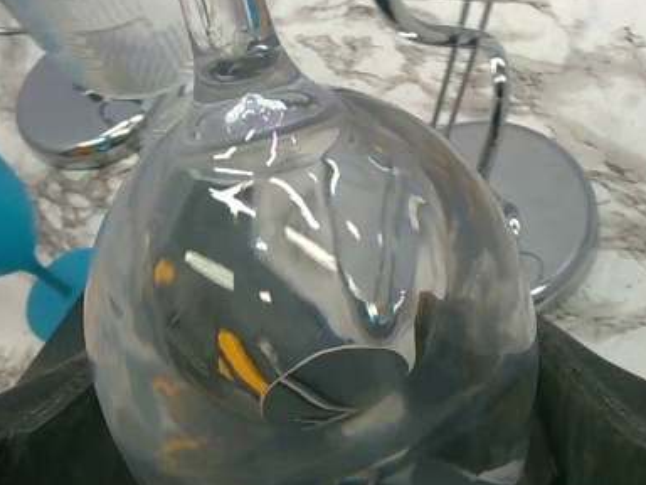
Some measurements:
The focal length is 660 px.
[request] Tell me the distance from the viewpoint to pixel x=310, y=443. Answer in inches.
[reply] around 3.2 in
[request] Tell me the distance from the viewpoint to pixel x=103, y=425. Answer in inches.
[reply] around 4.1 in
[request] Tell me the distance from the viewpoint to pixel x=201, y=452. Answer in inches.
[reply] around 3.4 in
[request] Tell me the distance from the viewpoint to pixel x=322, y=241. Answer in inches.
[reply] around 3.0 in
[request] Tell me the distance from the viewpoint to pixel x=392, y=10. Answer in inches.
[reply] around 8.9 in
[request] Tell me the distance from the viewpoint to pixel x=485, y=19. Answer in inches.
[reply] around 20.2 in
